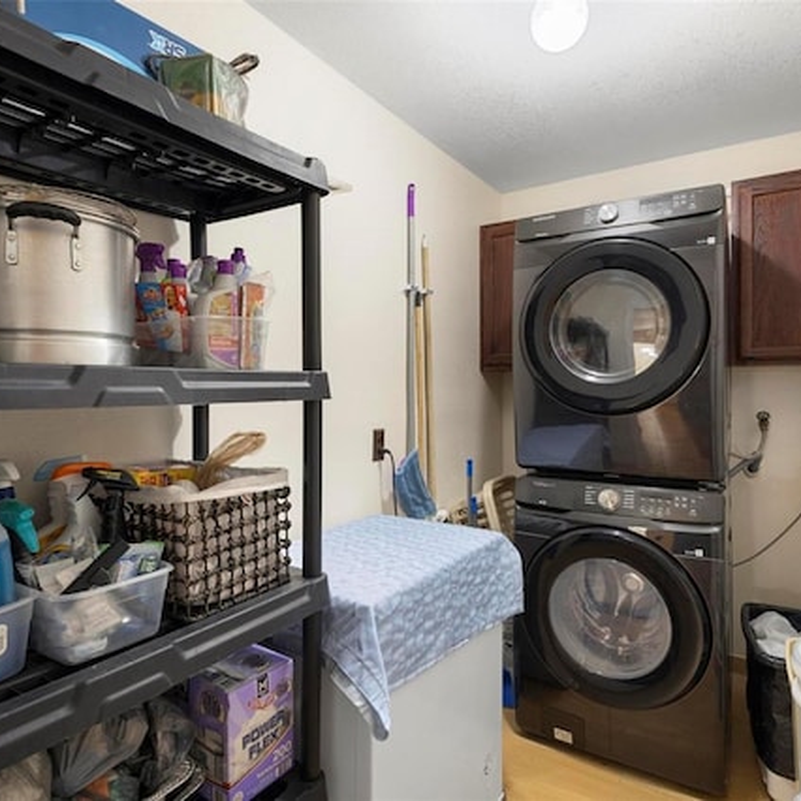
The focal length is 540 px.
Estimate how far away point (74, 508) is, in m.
0.91
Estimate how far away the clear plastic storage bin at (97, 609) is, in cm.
75.7
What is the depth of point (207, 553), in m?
0.92
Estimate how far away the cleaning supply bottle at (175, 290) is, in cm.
93.4
